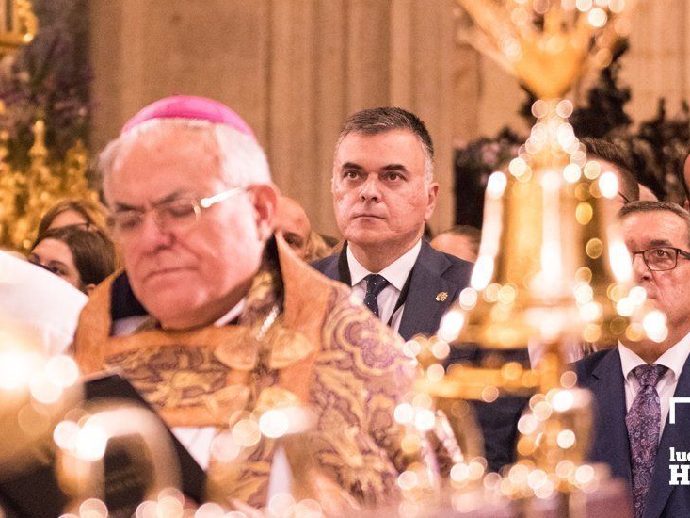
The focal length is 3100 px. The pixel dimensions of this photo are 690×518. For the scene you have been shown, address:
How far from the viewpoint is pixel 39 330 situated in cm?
705

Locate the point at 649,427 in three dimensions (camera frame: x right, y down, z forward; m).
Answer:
(0.89, 0.49, 9.03)

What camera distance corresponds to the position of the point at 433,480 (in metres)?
5.51

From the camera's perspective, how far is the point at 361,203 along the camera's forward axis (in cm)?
969

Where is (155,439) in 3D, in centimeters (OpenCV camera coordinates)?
(-30, 28, 486)

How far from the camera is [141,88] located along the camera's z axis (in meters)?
18.3

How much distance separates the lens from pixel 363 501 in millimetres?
6183

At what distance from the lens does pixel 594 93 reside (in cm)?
1838

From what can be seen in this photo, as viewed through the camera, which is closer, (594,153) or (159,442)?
(159,442)

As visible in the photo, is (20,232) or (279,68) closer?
(20,232)

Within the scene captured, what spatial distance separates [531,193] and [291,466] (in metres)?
1.13

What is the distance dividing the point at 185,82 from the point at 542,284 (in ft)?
45.0

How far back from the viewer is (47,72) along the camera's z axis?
16609 mm

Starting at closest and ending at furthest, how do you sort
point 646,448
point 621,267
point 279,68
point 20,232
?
1. point 621,267
2. point 646,448
3. point 20,232
4. point 279,68

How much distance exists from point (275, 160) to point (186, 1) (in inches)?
46.3

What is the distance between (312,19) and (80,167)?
2890 millimetres

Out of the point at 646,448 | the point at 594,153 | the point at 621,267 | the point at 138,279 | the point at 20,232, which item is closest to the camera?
the point at 621,267

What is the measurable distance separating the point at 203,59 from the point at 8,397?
46.9ft

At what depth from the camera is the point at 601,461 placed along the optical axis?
8.70 meters

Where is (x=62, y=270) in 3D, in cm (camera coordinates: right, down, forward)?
(-104, 4, 1140)

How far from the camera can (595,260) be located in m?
4.53

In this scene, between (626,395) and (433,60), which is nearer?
(626,395)

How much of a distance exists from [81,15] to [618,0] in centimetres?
1557
